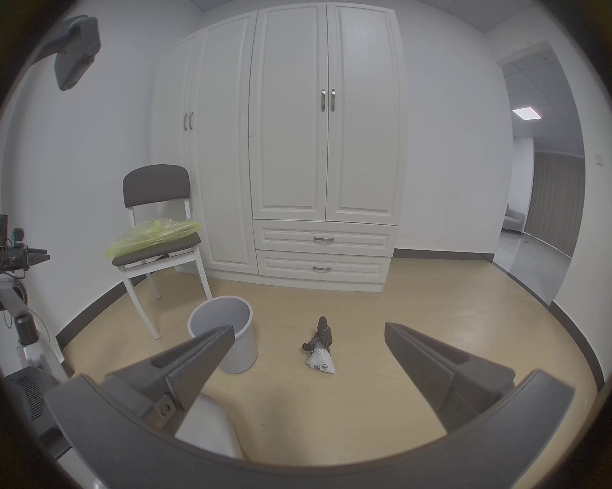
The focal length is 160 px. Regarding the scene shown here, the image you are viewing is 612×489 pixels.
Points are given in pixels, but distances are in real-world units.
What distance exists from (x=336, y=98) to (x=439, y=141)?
3.597 ft

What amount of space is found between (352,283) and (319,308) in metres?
0.263

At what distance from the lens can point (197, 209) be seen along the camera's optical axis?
2.983ft

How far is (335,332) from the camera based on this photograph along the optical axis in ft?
2.360

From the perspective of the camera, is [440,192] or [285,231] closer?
[285,231]

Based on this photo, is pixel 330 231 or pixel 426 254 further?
pixel 426 254

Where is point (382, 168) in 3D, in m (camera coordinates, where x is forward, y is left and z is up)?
(0.720, -0.376, 0.373)

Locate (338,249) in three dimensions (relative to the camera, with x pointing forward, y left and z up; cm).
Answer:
(90.2, -18.3, -2.7)

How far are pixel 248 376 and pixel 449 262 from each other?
74.42 inches

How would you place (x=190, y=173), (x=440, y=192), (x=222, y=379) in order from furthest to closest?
(x=440, y=192) → (x=190, y=173) → (x=222, y=379)

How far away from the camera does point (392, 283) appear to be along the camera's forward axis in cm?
108.5

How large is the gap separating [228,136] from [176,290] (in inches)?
40.32

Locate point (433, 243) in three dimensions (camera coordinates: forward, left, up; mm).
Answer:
(1371, -1247, 11)

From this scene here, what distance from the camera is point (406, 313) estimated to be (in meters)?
0.803

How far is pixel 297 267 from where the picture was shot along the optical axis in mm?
979

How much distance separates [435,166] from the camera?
111.4 centimetres

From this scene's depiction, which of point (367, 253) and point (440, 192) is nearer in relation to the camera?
point (367, 253)

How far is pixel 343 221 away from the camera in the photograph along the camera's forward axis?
0.841 meters

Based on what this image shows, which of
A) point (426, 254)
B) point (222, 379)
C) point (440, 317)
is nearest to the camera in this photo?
point (222, 379)

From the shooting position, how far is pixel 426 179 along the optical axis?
1.171 meters

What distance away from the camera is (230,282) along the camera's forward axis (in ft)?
3.528

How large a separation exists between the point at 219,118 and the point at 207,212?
54.9 centimetres

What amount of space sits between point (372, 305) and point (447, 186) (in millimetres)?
1273
